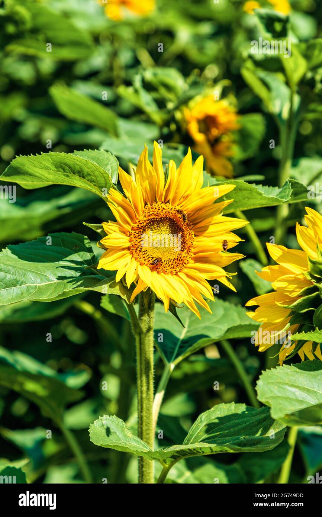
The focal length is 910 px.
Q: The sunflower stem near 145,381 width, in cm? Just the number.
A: 1.8
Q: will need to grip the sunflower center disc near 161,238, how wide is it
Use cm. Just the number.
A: 7.2
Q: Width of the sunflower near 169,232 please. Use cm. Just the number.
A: 19.5
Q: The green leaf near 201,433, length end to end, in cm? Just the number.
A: 20.7
